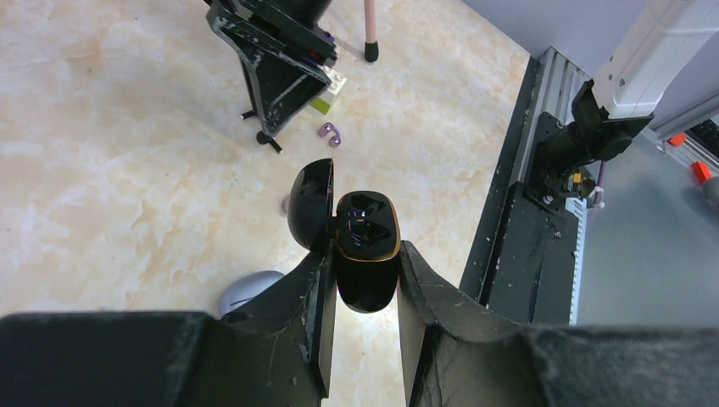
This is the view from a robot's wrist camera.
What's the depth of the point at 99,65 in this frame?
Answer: 35.5 centimetres
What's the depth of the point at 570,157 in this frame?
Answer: 52.2 centimetres
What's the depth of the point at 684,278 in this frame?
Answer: 58.9 centimetres
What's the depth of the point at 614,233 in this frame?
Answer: 56.5 centimetres
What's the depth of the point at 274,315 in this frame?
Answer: 7.5 centimetres
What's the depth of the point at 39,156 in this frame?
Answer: 30.3 centimetres
